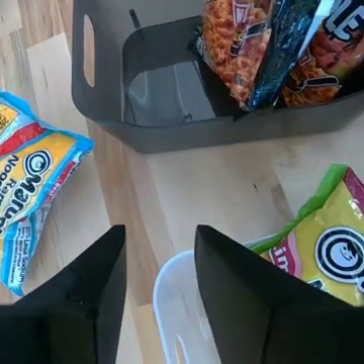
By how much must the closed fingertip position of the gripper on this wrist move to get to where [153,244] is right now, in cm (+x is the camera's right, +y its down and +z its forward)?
(-1.6, 2.8, 13.9)

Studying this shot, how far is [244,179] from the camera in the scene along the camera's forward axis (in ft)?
0.828

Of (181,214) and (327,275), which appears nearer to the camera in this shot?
(327,275)

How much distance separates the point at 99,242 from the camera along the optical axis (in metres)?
0.087

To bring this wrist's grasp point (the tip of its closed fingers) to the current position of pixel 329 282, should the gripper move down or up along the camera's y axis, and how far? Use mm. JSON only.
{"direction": "down", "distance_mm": 24}

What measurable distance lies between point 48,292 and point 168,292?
18.9cm

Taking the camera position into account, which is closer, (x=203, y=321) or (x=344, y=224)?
(x=344, y=224)

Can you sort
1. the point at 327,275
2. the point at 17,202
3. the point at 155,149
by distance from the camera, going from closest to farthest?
1. the point at 327,275
2. the point at 17,202
3. the point at 155,149

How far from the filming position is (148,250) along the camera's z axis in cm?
24.7

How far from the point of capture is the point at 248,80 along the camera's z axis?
0.185m

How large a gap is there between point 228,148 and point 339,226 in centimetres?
12.2

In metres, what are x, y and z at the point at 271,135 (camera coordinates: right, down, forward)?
(0.063, -0.034, 0.246)

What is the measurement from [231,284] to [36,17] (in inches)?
13.87

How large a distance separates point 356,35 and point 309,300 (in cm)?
17.9

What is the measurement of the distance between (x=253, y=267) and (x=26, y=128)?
8.84 inches

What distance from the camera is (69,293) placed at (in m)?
0.059

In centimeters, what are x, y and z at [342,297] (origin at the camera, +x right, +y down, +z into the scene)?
(6.6, 4.8, 14.6)

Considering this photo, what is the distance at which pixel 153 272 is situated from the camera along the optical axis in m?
0.243

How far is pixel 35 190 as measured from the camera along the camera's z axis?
224 millimetres

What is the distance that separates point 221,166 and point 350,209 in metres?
0.116

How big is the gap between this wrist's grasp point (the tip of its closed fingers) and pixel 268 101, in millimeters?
119

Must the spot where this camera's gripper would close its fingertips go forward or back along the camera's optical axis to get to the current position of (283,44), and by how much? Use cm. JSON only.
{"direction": "forward", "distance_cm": 6.0}

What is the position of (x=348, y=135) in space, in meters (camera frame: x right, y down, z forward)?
(0.116, -0.033, 0.250)

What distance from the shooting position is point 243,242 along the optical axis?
0.240 m

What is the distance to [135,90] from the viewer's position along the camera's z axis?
0.284 meters

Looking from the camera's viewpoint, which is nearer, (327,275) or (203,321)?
(327,275)

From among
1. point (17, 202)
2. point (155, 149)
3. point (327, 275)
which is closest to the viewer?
point (327, 275)
